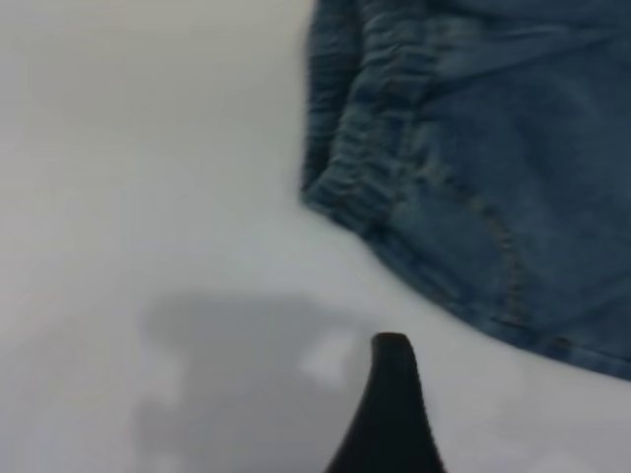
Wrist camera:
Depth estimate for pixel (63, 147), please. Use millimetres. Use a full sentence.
As far as I can tell, pixel (63, 147) is 334 mm from the camera.
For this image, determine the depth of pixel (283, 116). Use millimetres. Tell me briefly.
Pixel (283, 116) has a depth from the camera of 353 mm.
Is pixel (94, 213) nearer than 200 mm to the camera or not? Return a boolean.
False
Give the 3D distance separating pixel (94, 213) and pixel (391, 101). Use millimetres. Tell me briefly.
Between pixel (94, 213) and pixel (391, 101), the distance is 175 mm.
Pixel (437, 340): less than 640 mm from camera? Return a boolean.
True
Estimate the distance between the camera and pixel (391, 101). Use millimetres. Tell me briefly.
The camera is separated from pixel (391, 101) by 339 mm.
